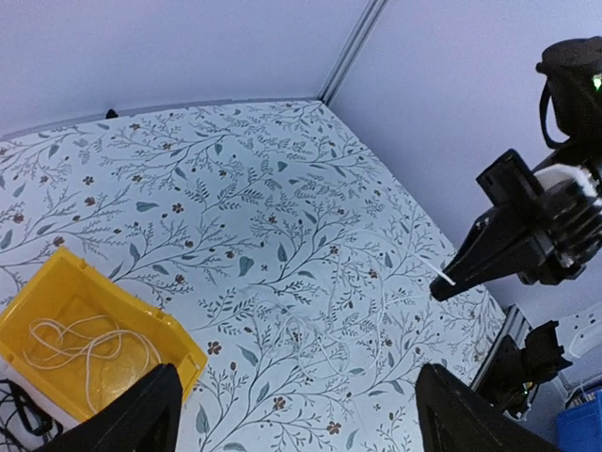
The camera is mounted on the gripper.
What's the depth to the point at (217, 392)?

around 11.9 inches

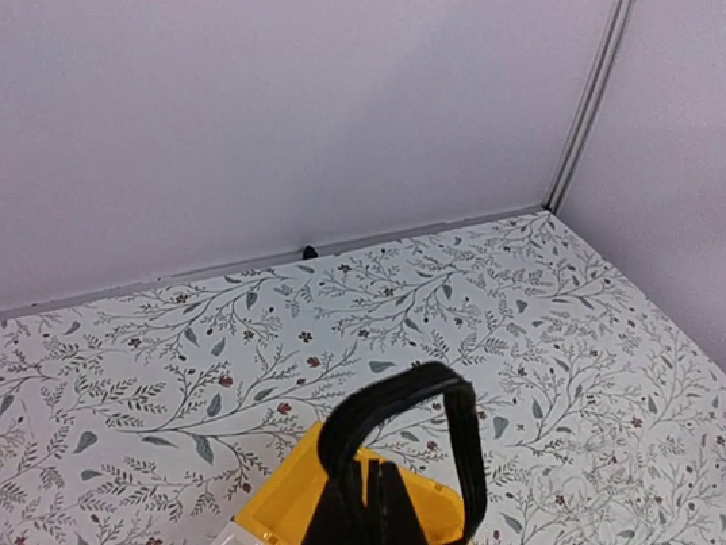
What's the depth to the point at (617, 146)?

around 31.1 inches

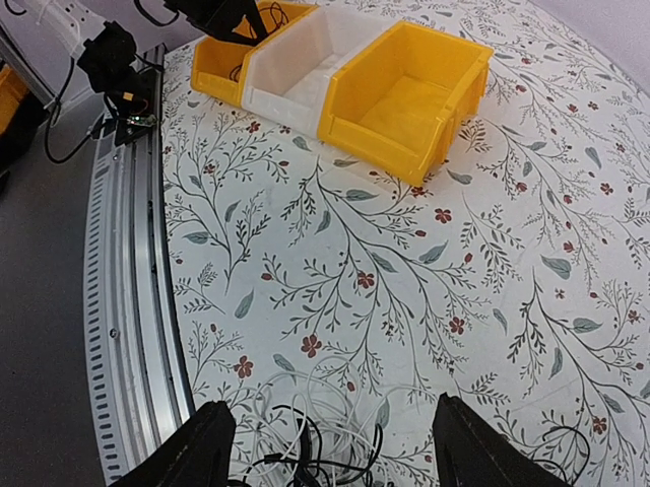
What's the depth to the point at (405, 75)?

around 15.9 inches

